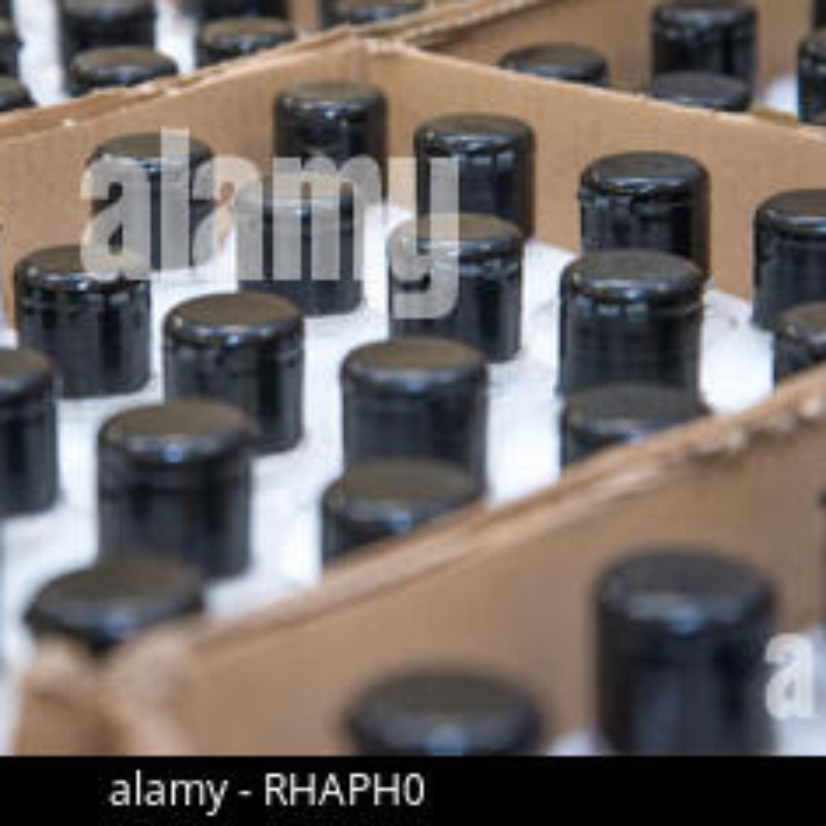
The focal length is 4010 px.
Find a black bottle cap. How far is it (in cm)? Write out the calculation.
Position in the image: (684, 656)
Edges: (673, 551), (691, 754)
Apparent size = √((691 - 673)² + (754 - 551)²) = 204 px
Actual size ≈ 3.1 cm
Depth = focal length · actual size / apparent size = 4010 · 3.1 / 204 = 60.9 cm
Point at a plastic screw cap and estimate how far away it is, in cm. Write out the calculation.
Position in the image: (446, 715)
Edges: (348, 715), (540, 715)
Apparent size = 540 - 348 = 192 px
Actual size ≈ 2.9 cm
Depth = focal length · actual size / apparent size = 4010 · 2.9 / 192 = 60.6 cm
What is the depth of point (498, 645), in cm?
63.2
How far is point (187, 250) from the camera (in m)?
0.853
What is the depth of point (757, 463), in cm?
66.2
